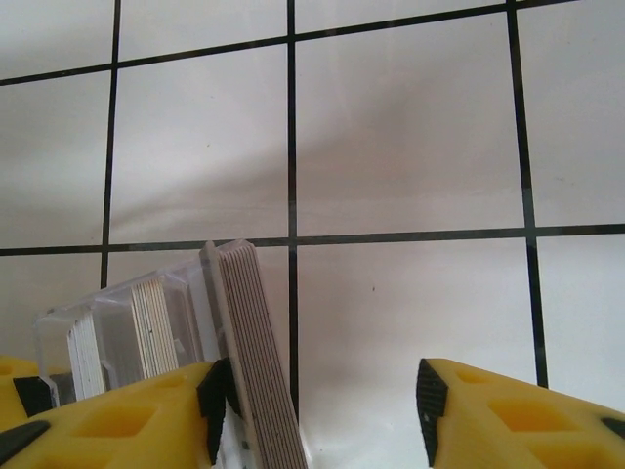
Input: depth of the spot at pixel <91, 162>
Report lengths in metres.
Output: 0.205 metres from the camera.
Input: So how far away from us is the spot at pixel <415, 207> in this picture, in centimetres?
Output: Around 16.7 centimetres.
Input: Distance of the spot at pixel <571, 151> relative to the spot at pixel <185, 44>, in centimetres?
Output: ~19.1 centimetres
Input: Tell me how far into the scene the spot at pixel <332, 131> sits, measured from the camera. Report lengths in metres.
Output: Roughly 0.179 metres from the viewpoint.
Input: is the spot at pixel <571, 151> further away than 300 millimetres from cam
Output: no
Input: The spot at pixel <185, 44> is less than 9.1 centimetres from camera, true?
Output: no
